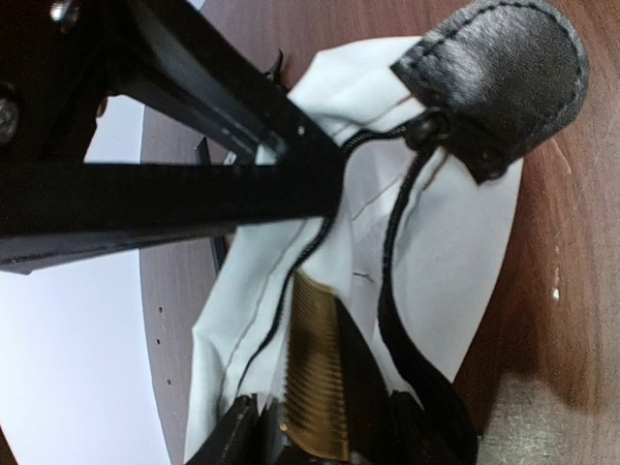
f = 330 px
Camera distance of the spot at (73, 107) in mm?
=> 49 millimeters
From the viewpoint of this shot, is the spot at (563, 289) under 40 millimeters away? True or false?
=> false
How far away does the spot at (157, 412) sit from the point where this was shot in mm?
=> 538 millimeters
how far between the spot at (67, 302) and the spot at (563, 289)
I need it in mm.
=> 686 millimeters
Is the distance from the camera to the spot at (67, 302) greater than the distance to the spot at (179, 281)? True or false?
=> true
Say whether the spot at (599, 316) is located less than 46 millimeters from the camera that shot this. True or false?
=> false
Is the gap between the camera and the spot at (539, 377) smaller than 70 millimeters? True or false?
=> false
